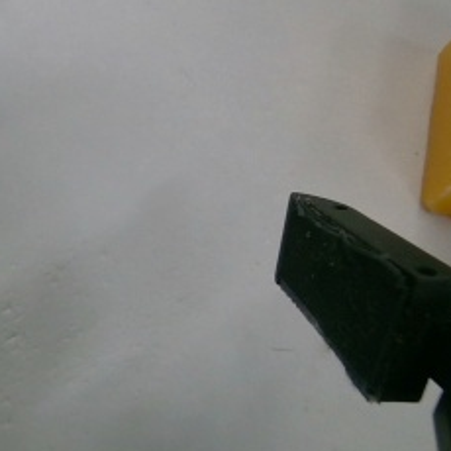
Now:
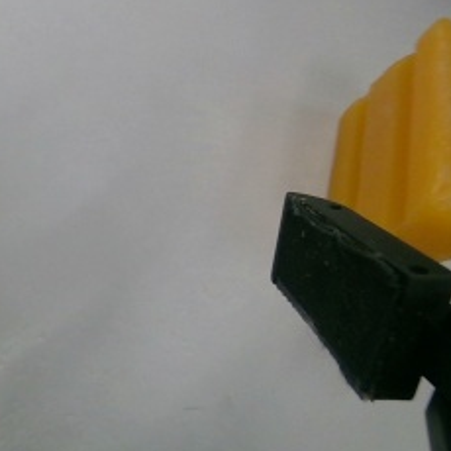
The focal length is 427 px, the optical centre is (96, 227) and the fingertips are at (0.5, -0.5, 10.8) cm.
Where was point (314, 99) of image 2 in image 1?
[409, 29]
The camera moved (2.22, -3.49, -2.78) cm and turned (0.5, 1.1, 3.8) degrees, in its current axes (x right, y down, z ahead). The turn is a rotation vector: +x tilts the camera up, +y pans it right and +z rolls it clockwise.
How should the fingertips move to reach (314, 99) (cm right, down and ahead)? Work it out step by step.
Match in image 1: (409, 29)
Lens distortion: small
With the camera's turn undone = (409, 29) rotated by (-0.5, -1.1, -3.8) degrees = (382, 16)
Parallax in y = 16 - 99 = -83 px
Pixels from centre = 16 - 227 = -211 px
Depth = (focal length * move down - pixels from centre * move ahead) / parallax = (427 * (-3.49) - (-211) * (-2.78)) / (-83) = (-1490.23 - 586.58) / (-83) = -2076.81 / (-83) = 25.0 cm
Right of the camera = (x - centre x) * depth / focal length = (314 - 96) * 25.0 / 427 = 12.8 cm
Down from the camera = (y - centre y) * depth / focal length = (99 - 227) * 25.0 / 427 = -7.5 cm
From the fingertips = (right, down, depth) - fingertips = (12.8, -7.5, 25.0) - (0.5, -0.5, 10.8) = (12.3, -7.0, 14.2) cm
Is that point where the fingertips would close? no
